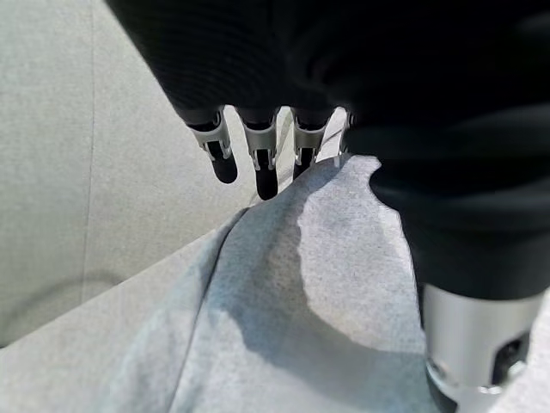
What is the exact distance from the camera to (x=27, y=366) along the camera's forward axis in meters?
0.097

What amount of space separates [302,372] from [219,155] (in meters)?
0.111

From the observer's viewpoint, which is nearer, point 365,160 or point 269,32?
point 269,32

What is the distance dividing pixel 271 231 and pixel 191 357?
5.2 cm

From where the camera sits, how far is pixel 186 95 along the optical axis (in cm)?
7.5

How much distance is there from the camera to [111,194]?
0.218 m

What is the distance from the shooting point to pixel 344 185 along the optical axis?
121 mm

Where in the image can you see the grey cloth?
[302,293]

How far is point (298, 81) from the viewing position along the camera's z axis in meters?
0.063

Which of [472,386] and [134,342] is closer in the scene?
[472,386]

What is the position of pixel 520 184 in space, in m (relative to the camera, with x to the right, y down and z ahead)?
(0.039, -0.006, 0.044)

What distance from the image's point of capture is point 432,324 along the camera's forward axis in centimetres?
6.6

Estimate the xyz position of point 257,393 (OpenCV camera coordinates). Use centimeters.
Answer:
(-0.8, 5.5, 8.7)

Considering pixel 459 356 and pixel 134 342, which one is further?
pixel 134 342

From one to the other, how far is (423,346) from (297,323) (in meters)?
0.042

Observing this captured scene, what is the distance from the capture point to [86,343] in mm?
99

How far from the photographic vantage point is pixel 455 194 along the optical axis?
0.047m

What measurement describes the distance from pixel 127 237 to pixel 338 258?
0.194m
